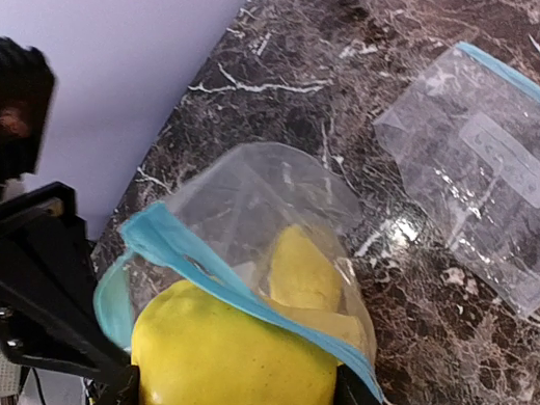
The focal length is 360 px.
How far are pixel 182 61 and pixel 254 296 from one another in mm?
575

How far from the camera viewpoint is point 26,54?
0.091 metres

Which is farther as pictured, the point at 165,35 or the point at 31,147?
the point at 165,35

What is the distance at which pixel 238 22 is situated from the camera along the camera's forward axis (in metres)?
0.526

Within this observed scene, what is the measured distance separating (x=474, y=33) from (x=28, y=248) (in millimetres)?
354

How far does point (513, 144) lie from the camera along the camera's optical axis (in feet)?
0.694

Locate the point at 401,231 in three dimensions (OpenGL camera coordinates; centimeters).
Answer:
(9.7, -2.1, -25.2)

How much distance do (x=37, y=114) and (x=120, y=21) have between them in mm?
489

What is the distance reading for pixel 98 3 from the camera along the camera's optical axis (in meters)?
0.456

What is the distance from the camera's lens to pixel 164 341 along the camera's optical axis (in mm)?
81

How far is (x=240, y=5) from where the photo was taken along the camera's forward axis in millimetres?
582

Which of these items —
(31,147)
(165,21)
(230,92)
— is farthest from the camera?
(165,21)

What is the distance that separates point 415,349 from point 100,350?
0.195 m

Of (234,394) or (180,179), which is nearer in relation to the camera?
(234,394)

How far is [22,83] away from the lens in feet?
0.298

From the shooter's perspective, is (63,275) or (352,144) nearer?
(63,275)

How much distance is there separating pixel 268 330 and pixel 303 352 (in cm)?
1.1

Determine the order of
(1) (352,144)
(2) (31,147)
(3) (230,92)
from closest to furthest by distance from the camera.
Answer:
(2) (31,147) < (1) (352,144) < (3) (230,92)

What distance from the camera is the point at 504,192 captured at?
20.9 centimetres

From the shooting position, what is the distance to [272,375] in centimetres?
7.7

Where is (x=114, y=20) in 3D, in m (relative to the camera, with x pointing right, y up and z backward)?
(-0.244, 0.296, -0.483)

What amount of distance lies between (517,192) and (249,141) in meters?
0.283

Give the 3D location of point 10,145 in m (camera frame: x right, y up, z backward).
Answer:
(-0.091, 0.020, -0.101)
